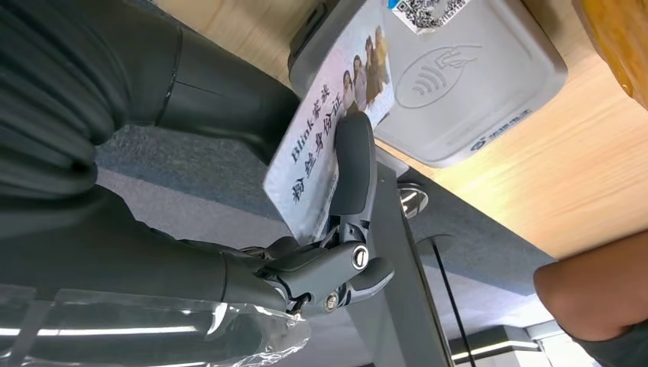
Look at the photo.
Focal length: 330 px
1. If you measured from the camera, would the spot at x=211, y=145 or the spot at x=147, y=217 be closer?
The closer one is the spot at x=211, y=145.
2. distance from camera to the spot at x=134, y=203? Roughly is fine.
4 feet, roughly.
